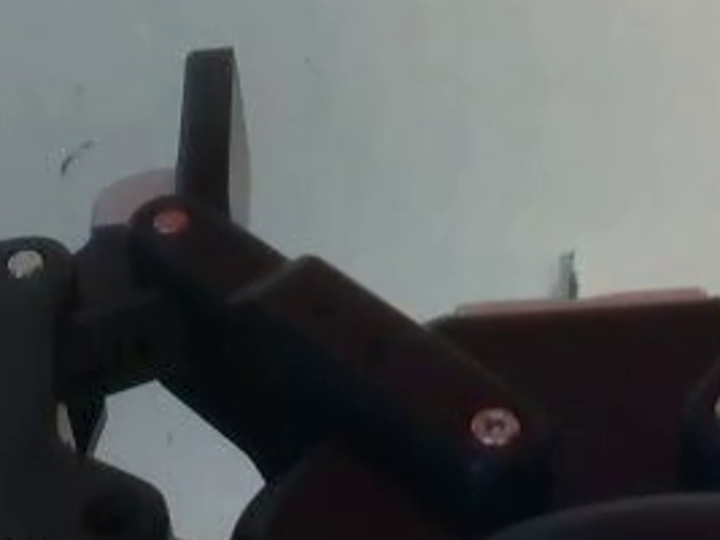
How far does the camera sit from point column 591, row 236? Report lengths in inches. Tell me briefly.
Roughly 19.9 inches from the viewpoint.
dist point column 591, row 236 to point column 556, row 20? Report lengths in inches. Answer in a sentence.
That's roughly 3.2 inches.
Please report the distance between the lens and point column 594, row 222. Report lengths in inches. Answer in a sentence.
It's about 19.8 inches away.
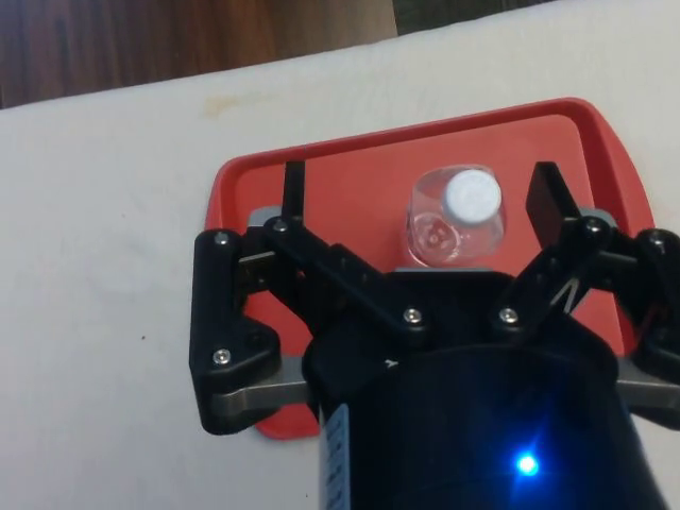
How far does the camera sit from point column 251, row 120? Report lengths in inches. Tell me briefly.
Roughly 23.9 inches from the viewpoint.
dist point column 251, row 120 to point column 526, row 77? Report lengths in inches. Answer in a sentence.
That's roughly 10.2 inches.
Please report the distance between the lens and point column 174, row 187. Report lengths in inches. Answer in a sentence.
It's about 23.8 inches away.
